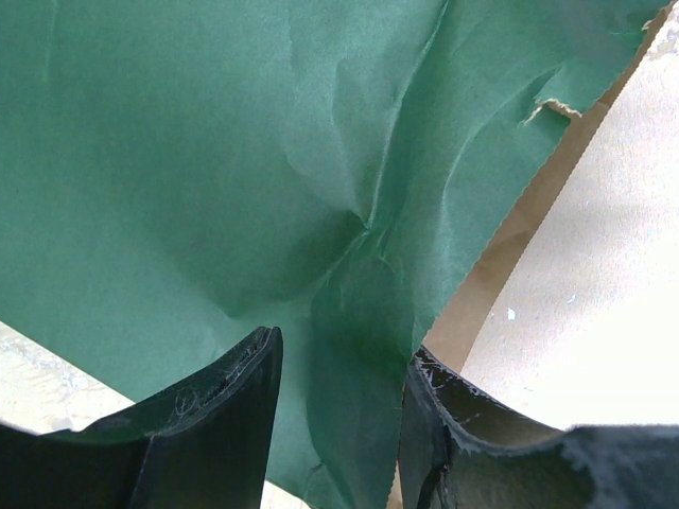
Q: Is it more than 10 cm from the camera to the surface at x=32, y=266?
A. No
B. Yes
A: B.
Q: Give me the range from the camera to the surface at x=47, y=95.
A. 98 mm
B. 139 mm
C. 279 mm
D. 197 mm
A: D.
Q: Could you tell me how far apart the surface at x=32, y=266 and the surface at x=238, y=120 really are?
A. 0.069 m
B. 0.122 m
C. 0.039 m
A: B.
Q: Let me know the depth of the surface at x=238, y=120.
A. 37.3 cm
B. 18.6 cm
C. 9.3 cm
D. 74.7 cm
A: B.
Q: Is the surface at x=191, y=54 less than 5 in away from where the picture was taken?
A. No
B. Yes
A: A.
